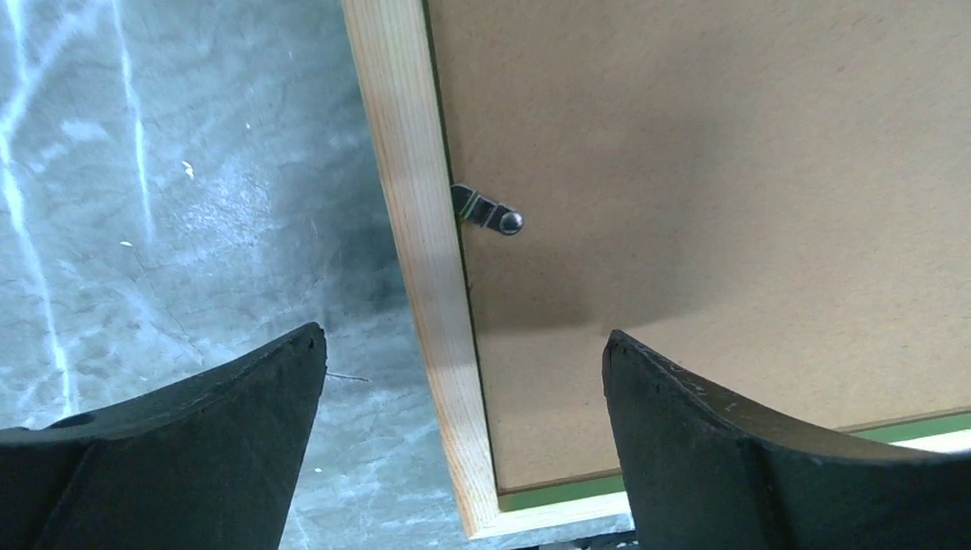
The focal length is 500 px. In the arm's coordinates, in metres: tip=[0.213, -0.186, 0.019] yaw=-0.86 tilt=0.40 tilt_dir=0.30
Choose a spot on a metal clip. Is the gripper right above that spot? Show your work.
Metal clip: at (480, 211)
Where the gripper would land: (463, 336)
Error right in the image ~ 0.006 m
Error up in the image ~ 0.037 m
Image right, in the arm's axes = (cos(yaw), sin(yaw)) = (cos(-0.86), sin(-0.86)) = (0.652, -0.758)
Image up, in the arm's axes = (-sin(yaw), cos(yaw)) = (0.758, 0.652)
Move = error right * image right + error up * image up = 0.006 * (0.652, -0.758) + 0.037 * (0.758, 0.652) = (0.032, 0.020) m
Target = tip + move = (0.213, -0.186) + (0.032, 0.020) = (0.245, -0.166) m
Length of the move = sqrt(0.032**2 + 0.020**2) = 0.038 m
Lined up (within 0.02 m)? 0.038 >= 0.02, so no
